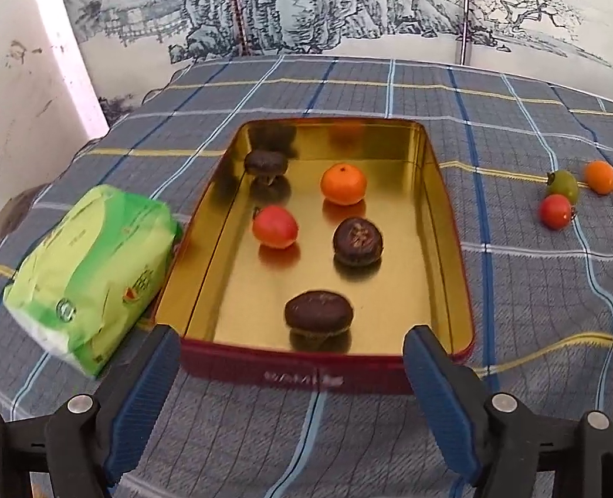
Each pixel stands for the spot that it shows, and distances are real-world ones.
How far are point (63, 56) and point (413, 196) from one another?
3.414ft

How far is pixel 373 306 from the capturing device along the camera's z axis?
0.797 feet

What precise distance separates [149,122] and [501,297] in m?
0.50

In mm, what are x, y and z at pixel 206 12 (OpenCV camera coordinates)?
(-221, -533, 667)

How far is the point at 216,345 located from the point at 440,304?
0.15 meters

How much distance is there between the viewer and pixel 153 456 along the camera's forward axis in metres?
0.17

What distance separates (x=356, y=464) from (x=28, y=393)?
23.7 centimetres

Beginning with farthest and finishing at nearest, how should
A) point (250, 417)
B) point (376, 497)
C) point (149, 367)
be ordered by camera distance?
point (250, 417) > point (376, 497) > point (149, 367)

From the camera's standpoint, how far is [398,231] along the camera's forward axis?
11.38 inches

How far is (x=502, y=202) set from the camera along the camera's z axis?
0.999 ft

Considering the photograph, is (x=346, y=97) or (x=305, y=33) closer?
(x=346, y=97)

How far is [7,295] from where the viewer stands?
20.1 cm

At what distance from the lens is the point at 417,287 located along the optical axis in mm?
250

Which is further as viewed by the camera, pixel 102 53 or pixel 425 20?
pixel 102 53

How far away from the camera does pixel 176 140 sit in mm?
426

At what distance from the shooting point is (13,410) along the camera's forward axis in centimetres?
18.5

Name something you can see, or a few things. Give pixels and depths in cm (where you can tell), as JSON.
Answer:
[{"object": "green tissue pack", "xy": [92, 265], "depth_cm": 21.0}, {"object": "checked tablecloth", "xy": [353, 453], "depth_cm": 16.9}, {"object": "green tomato", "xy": [562, 186], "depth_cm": 27.4}, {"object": "orange mandarin", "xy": [600, 177]}, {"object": "red tomato", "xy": [275, 227], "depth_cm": 26.5}, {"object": "red tin", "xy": [312, 376], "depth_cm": 18.6}]

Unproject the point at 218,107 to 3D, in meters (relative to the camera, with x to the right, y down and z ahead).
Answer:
(-0.127, -0.206, 0.485)
